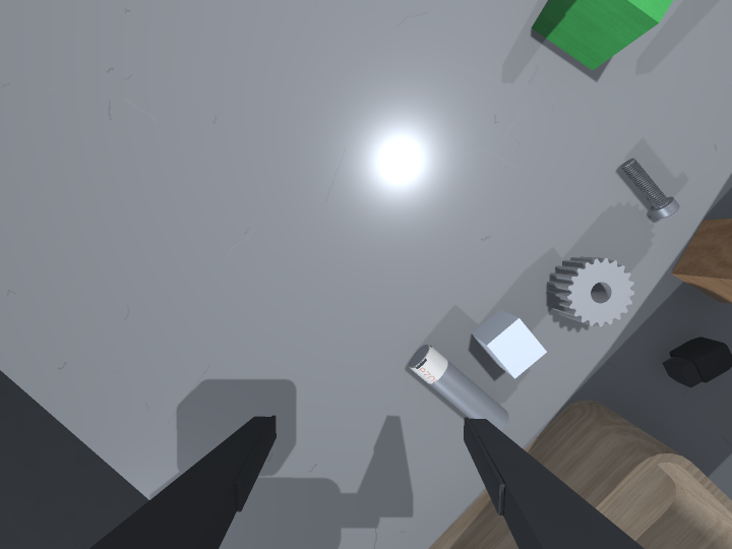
Camera-to-battery at x=456, y=386 range?
0.200 m
Give me the range from the camera to the bolt at x=650, y=190.
0.204 m
How far back from the lens is the plug at x=697, y=361?
0.205 m
what is distance of the point at x=433, y=343 to the camera
0.216 m
How much distance lies between the plug at x=697, y=361 and the bolt at x=650, y=190, point to point?
0.105 m
please estimate depth for the point at x=36, y=197
0.198 m
Checking: how far is the gear at x=578, y=285 from my camera right now?
0.194 m
